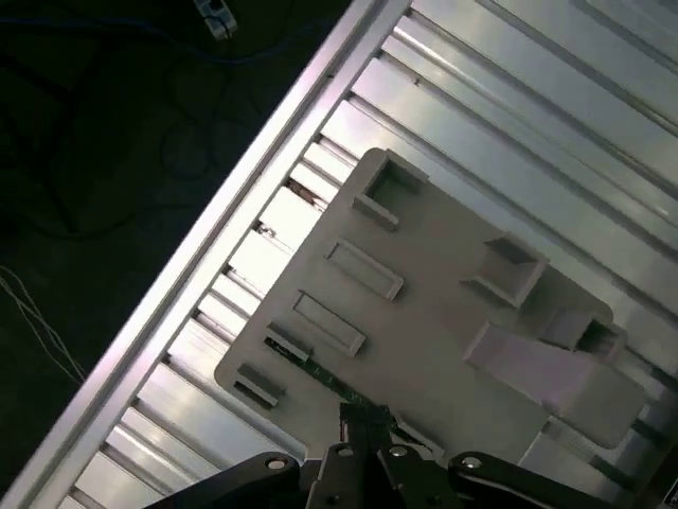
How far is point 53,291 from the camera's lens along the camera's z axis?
1133mm

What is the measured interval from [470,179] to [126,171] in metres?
1.08

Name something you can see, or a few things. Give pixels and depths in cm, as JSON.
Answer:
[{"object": "grey fixture plate", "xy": [444, 339], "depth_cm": 30.0}]

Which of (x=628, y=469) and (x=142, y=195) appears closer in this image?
(x=628, y=469)

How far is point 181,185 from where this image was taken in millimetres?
1132

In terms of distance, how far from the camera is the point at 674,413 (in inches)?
11.97

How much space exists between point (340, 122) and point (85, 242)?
1.07 meters

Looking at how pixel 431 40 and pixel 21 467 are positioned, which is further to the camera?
pixel 21 467

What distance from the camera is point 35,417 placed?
112.6 cm

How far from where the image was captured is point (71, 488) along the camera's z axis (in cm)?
30.8

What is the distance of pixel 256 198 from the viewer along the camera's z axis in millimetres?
313

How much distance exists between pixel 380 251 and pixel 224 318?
4.94 inches

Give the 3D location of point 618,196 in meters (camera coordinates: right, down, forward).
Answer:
(0.209, -0.048, 0.310)

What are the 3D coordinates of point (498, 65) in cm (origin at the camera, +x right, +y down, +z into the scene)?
(12.1, -14.7, 31.3)

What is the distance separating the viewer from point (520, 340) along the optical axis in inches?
9.29

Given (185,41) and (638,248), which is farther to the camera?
(185,41)

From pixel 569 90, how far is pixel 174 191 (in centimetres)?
102.7

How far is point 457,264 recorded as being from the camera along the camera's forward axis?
301 millimetres
